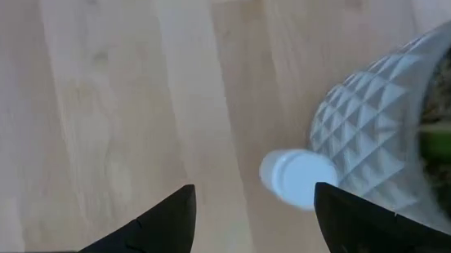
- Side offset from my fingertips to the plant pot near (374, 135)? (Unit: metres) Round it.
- 0.07 metres right
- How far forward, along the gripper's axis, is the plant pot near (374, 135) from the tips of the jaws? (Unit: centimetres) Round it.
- 4 centimetres
